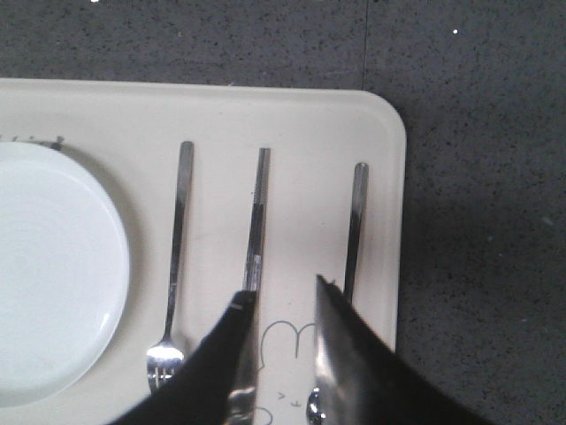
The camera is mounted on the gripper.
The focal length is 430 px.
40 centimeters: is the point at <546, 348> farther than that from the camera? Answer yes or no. No
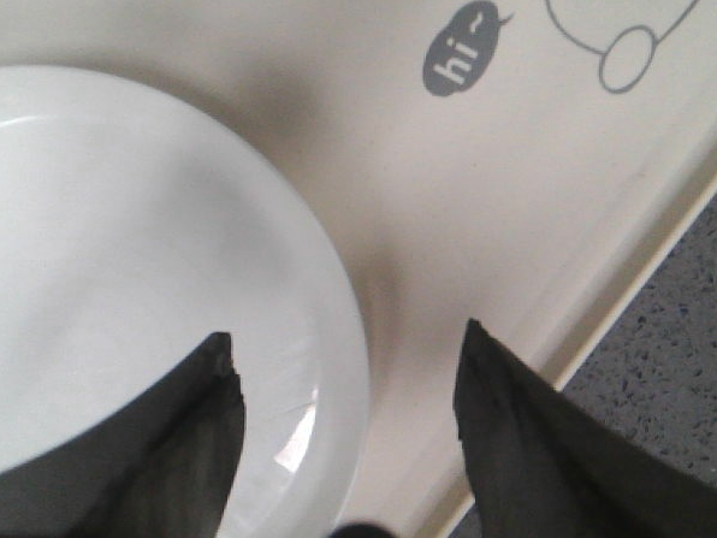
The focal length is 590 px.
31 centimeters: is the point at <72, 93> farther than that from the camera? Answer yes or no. No
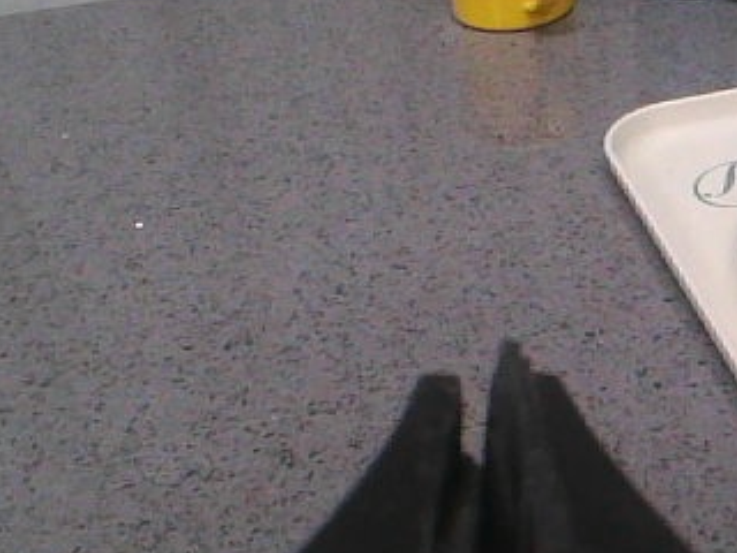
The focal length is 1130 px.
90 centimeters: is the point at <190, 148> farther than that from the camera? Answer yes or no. No
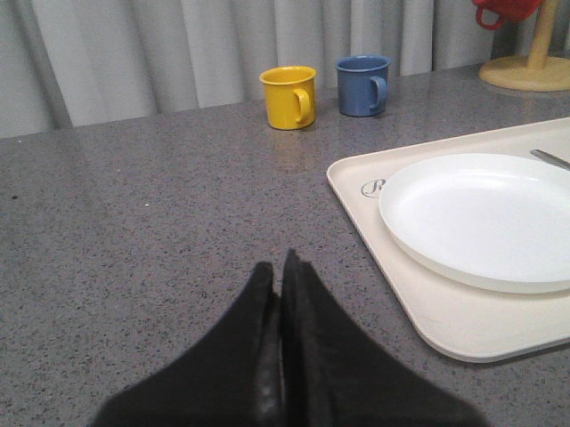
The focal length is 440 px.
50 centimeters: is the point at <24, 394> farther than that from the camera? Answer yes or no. No
